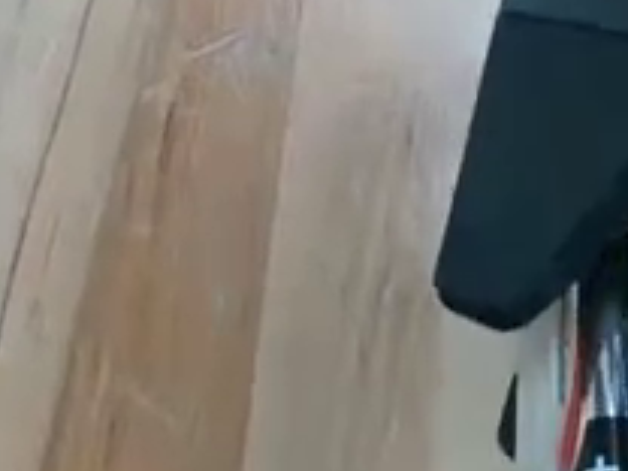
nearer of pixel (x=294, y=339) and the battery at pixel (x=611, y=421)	battery at pixel (x=611, y=421)
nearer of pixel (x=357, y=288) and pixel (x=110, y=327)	pixel (x=110, y=327)
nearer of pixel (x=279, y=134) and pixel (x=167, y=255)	pixel (x=167, y=255)
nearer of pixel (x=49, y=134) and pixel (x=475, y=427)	pixel (x=49, y=134)
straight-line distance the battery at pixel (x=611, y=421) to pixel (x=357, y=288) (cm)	12
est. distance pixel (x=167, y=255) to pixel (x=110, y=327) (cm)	2
